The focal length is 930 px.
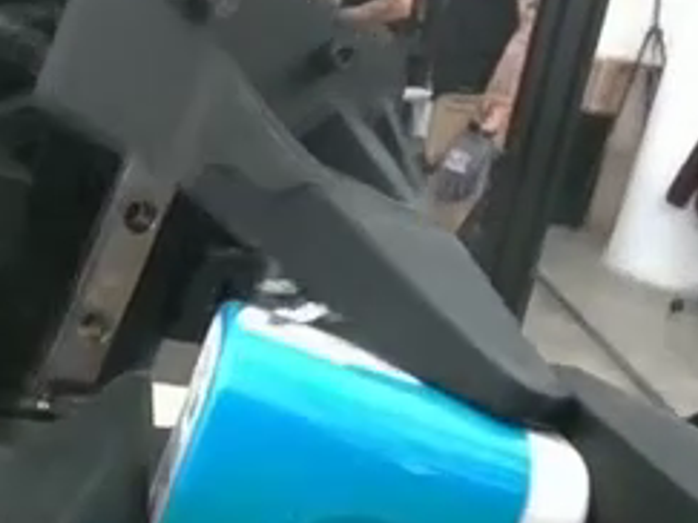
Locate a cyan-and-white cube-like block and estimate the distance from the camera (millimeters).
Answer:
[346, 521], 85 millimeters

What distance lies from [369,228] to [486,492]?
3.4 centimetres

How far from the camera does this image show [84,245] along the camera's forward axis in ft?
0.501

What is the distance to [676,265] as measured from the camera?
17.323 feet

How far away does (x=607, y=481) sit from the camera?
0.292 ft

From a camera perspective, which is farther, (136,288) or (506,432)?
(136,288)

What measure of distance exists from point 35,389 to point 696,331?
16.025 feet

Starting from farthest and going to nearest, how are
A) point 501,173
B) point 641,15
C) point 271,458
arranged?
1. point 641,15
2. point 501,173
3. point 271,458

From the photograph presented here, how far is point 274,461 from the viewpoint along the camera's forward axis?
3.34 inches

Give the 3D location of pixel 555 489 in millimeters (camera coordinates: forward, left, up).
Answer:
(90, -19, -22)

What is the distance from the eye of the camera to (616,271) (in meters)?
5.432

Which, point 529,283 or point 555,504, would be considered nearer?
point 555,504

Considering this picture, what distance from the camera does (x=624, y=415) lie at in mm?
94

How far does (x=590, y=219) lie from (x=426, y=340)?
19.392ft

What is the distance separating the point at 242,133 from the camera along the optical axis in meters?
0.116

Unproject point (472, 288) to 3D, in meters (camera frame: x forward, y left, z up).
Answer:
(0.111, -0.014, -0.003)

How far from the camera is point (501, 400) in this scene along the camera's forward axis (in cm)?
9.6
